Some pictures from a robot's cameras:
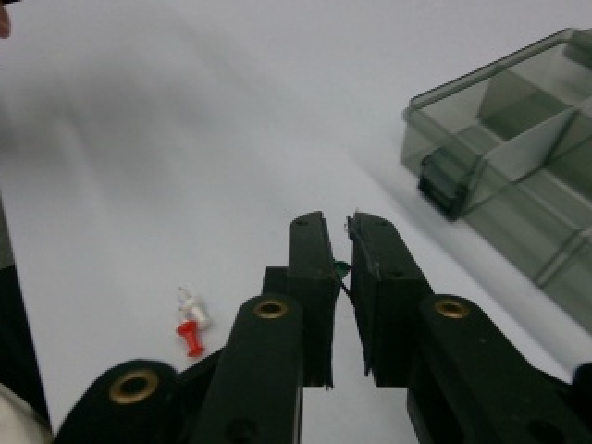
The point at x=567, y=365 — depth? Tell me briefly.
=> The depth is 15.8 cm.
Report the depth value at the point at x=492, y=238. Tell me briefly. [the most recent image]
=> Maybe 18.8 cm.
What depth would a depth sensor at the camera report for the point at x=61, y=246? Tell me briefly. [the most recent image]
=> 20.5 cm, roughly.
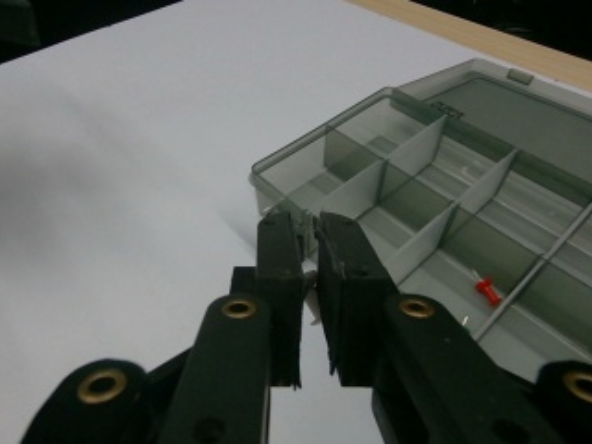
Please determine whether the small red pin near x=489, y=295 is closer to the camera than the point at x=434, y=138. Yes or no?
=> Yes.
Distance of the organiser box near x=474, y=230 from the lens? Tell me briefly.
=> Roughly 21.8 cm.
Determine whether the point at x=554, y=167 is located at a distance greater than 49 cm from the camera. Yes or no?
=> No.
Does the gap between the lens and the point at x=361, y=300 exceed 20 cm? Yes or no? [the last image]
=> No.
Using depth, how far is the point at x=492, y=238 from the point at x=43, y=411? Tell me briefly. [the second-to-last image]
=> That's roughly 26.8 cm.
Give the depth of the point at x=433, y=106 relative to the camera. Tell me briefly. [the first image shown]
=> 20.7 cm from the camera.
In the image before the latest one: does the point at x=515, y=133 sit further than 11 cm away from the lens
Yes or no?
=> Yes.
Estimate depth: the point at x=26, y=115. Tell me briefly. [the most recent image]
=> 34.3 cm from the camera.
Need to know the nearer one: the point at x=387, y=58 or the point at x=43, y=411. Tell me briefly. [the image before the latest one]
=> It's the point at x=43, y=411.
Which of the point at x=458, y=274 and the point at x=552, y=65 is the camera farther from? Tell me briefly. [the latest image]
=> It would be the point at x=552, y=65.
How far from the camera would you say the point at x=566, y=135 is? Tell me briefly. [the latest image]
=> Roughly 31.2 cm.
